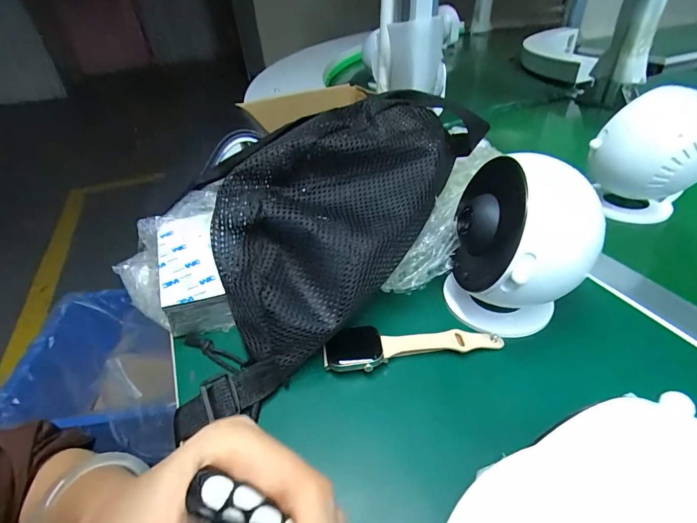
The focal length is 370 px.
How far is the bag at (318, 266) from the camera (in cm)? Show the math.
Edges: (483, 118), (174, 442)
Actual span ≈ 34.4 cm
Span in the image = √((483 - 174)² + (442 - 118)²) = 448 px
Distance = focal length × actual span / span in the image = 370 × 34.4 / 448 = 28.4 cm
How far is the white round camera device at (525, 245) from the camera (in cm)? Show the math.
Edges: (521, 152), (521, 337)
Actual span ≈ 13.3 cm
Span in the image = 337 - 152 = 185 px
Distance = focal length × actual span / span in the image = 370 × 13.3 / 185 = 26.6 cm
